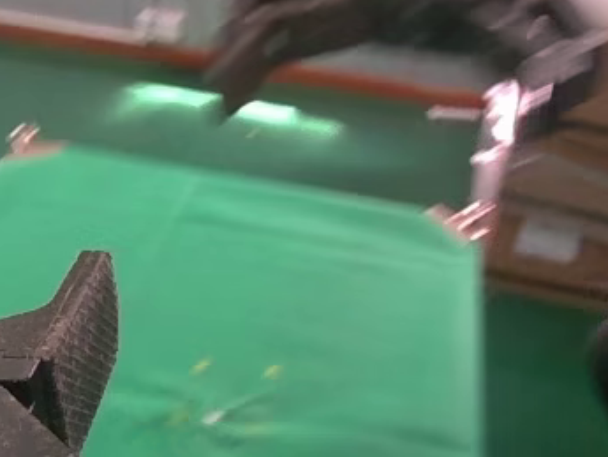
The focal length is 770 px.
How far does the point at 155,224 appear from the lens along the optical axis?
2.710ft

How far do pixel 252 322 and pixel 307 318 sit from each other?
0.165 feet

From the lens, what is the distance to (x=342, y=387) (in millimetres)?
637

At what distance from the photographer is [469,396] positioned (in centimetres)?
63.6

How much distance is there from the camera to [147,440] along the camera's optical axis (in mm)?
578

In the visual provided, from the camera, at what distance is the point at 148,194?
0.876 m

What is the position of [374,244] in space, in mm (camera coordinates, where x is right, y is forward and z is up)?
(75, 811, -17)

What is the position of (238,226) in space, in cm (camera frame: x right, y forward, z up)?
(-7.0, 83.0, 0.2)

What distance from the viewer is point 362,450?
0.581 metres

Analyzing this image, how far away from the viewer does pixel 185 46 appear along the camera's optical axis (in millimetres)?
2880

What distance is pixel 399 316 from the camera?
0.718m

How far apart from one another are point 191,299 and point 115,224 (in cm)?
15.5

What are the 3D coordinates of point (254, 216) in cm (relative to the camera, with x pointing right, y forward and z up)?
(-5.4, 84.9, 1.3)

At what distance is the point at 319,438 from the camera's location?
0.588 metres

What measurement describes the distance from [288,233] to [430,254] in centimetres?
15.3

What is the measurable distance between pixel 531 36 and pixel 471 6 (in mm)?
33
